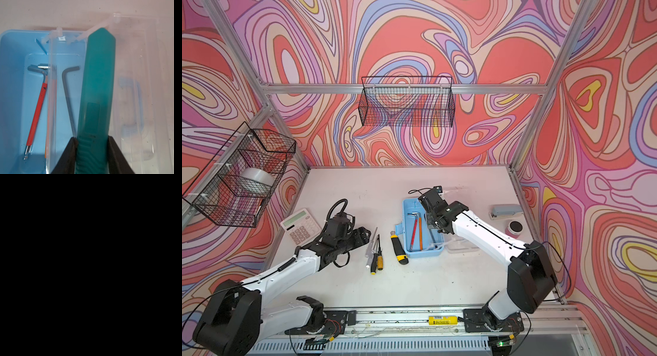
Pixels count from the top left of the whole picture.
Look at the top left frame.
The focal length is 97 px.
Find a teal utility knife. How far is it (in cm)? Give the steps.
Pixel: (98, 82)
Opposite edges: (80, 100), (111, 102)
Size in the image = sqrt((111 - 80)**2 + (102 - 100)**2) = 31 px
Physical size ~ 2.7 cm
Depth = focal length * physical size / size in the image = 97 * 2.7 / 31 = 8.4 cm
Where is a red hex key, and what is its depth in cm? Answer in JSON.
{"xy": [38, 108], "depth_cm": 21.7}
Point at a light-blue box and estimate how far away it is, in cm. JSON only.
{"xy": [9, 90], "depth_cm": 18.3}
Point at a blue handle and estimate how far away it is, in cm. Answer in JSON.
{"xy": [133, 105], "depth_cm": 24.5}
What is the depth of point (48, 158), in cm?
12.6
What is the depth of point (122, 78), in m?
0.252
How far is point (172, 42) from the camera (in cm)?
28.0
